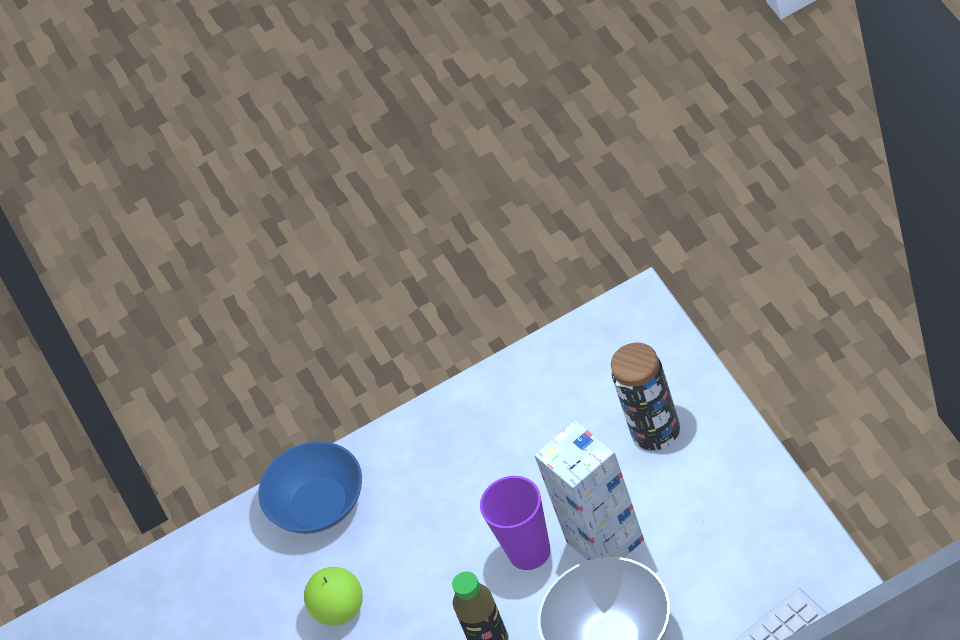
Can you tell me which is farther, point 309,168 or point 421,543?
point 309,168

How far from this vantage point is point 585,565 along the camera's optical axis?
394.3cm

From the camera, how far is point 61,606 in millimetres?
4139

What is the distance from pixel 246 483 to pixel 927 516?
39.44 inches

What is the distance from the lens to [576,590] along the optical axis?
3954 mm

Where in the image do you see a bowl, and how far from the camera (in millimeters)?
(310, 487), 4157 millimeters

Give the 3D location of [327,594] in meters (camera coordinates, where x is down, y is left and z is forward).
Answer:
(0.321, 0.178, 3.988)

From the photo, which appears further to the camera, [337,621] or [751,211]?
[751,211]

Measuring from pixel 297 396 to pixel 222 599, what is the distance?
3.264 feet

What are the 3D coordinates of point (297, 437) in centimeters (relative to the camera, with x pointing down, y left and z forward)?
(17.3, 26.9, 501.6)

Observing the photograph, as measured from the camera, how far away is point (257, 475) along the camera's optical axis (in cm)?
499.1

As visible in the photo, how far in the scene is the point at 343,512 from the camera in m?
4.117

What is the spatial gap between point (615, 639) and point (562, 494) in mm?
183

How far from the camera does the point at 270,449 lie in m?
5.014

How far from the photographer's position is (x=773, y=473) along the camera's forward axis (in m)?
4.025

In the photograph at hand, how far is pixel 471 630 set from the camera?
3.916 m

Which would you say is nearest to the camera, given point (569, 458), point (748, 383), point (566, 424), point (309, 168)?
point (569, 458)

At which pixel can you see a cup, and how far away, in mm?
(517, 520), 4025 mm

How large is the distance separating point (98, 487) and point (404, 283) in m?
0.552
